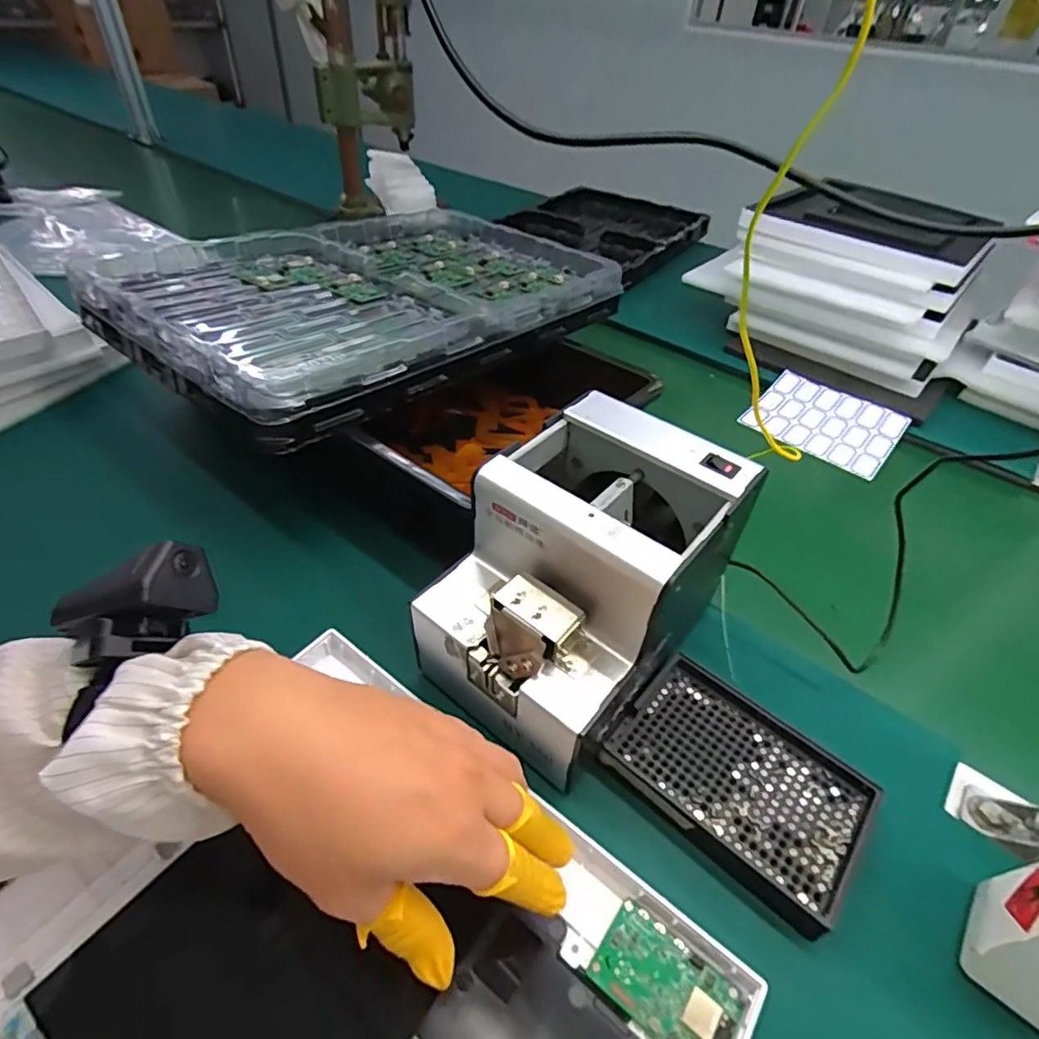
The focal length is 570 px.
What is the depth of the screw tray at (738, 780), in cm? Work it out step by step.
Opposite edges: (630, 693), (848, 876)
Physical size: about 17.1 cm
Apparent size = sqrt((848 - 630)^2 + (876 - 693)^2) = 285 px
Distance from the camera = focal length * physical size / apparent size = 570 * 17.1 / 285 = 34.2 cm
